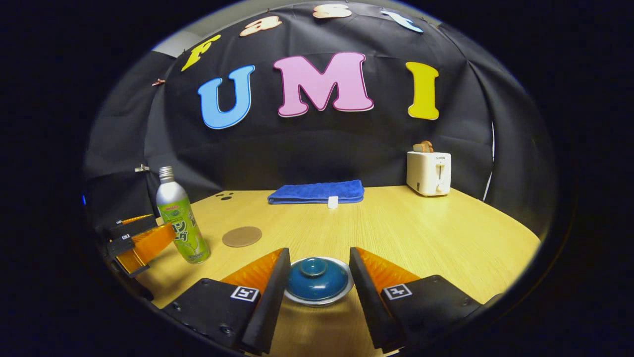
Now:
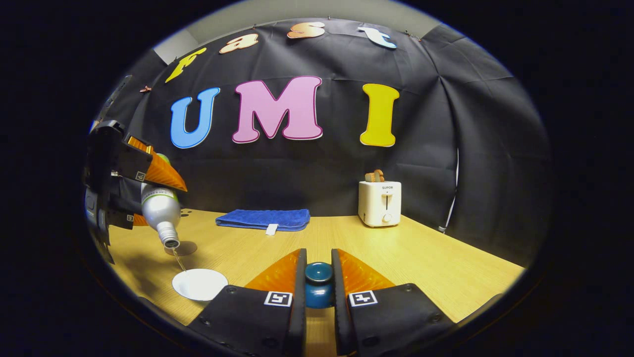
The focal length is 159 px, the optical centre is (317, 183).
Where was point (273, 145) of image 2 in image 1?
[323, 118]
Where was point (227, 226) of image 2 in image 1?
[282, 204]
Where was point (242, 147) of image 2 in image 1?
[289, 121]
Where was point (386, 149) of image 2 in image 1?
[431, 123]
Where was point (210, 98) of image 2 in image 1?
[244, 76]
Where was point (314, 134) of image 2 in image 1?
[365, 106]
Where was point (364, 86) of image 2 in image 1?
[407, 63]
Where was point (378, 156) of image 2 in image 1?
[423, 129]
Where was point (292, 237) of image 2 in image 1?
[356, 209]
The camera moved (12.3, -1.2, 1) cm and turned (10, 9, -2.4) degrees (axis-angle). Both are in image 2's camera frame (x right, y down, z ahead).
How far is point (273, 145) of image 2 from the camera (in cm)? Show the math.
Same point in image 1: (323, 118)
Lens distortion: too large to triangulate
Estimated depth ~ 63.5 cm
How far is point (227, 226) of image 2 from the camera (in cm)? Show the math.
Same point in image 1: (282, 204)
Lens distortion: too large to triangulate
Estimated depth ~ 53.2 cm
